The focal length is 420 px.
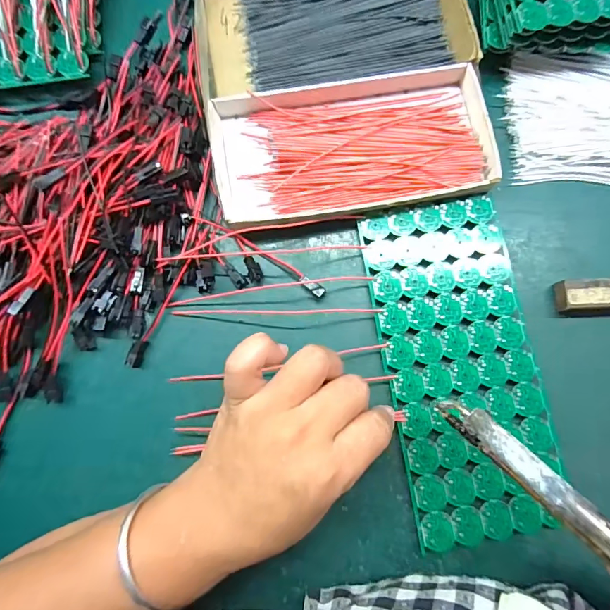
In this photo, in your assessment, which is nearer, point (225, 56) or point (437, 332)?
point (437, 332)

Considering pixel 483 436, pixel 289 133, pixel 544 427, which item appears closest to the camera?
pixel 483 436

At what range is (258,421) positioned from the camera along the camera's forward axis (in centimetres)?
21.3

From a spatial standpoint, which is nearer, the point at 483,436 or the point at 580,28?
the point at 483,436

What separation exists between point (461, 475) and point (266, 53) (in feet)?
1.053

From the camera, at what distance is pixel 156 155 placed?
295 mm

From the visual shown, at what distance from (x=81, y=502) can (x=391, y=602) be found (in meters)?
0.191

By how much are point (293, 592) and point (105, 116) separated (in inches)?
13.12

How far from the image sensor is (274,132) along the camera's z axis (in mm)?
297

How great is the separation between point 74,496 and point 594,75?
1.512ft

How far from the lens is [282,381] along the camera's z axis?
0.704ft

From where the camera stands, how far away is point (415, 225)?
11.24 inches

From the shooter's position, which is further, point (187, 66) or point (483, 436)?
point (187, 66)

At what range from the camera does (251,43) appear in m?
0.309

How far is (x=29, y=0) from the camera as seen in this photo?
312mm

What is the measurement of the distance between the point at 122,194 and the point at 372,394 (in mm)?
206

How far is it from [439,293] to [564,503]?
138 mm

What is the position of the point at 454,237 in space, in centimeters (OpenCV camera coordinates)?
(10.5, -4.6, 28.2)

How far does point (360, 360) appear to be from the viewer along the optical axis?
279 mm

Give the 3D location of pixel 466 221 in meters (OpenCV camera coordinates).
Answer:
(0.114, -0.058, 0.283)

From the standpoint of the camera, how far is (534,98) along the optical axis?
0.965ft

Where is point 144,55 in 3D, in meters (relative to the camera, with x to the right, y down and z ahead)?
(-0.113, -0.179, 0.313)

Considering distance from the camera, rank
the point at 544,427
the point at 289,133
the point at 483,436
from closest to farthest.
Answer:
1. the point at 483,436
2. the point at 544,427
3. the point at 289,133
